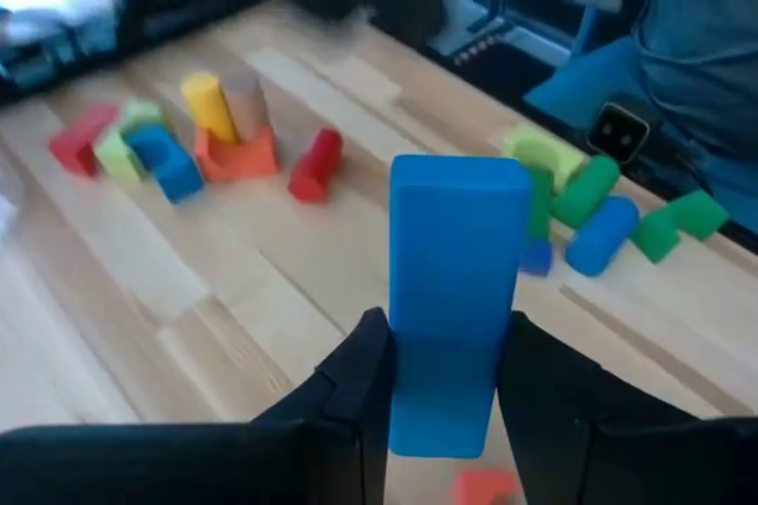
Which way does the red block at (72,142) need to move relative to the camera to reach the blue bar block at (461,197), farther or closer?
Closer.
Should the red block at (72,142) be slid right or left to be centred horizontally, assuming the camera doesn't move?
Right.
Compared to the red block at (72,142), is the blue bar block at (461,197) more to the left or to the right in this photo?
Right.
